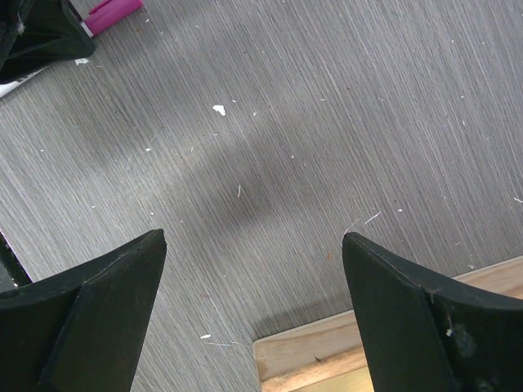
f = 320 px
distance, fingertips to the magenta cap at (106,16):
20 cm
